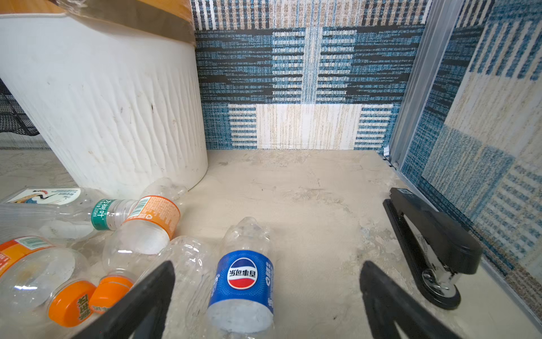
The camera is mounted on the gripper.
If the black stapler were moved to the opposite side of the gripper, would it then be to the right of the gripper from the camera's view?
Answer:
No.
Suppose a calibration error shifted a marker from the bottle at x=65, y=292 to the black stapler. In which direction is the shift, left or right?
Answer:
Right.
